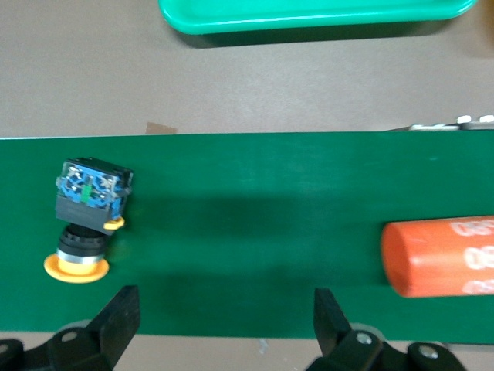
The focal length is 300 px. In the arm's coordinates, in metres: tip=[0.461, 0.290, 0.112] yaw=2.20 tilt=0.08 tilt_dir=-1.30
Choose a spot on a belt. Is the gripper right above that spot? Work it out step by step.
Belt: pixel (247, 239)
Where the gripper would land: (238, 264)
Offset right in the picture ~ 0.007 m
Offset up in the picture ~ 0.018 m
Picture right, in the arm's axes = (cos(yaw), sin(yaw)) = (cos(2.20), sin(2.20)) = (-0.589, 0.808)
Picture up, in the arm's axes = (-sin(yaw), cos(yaw)) = (-0.808, -0.589)
Move = offset right * picture right + offset up * picture up = 0.007 * (-0.589, 0.808) + 0.018 * (-0.808, -0.589) = (-0.019, -0.005) m
New position = tip + move = (0.461, 0.290) + (-0.019, -0.005) = (0.442, 0.285) m
Distance to move = sqrt((-0.019)**2 + (-0.005)**2) = 0.01965 m
Lined up (within 0.02 m)? 0.01965 < 0.02, so yes
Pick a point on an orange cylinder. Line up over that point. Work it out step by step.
Orange cylinder: pixel (440, 259)
Where the gripper would land: (238, 264)
Offset right in the picture ~ 0.123 m
Offset up in the picture ~ 0.014 m
Picture right, in the arm's axes = (cos(yaw), sin(yaw)) = (cos(2.20), sin(2.20)) = (-0.589, 0.808)
Picture up, in the arm's axes = (-sin(yaw), cos(yaw)) = (-0.808, -0.589)
Move = offset right * picture right + offset up * picture up = 0.123 * (-0.589, 0.808) + 0.014 * (-0.808, -0.589) = (-0.084, 0.091) m
New position = tip + move = (0.461, 0.290) + (-0.084, 0.091) = (0.377, 0.381) m
Distance to move = sqrt((-0.084)**2 + 0.091**2) = 0.124 m
Lined up already (within 0.02 m)? 0.124 >= 0.02, so no
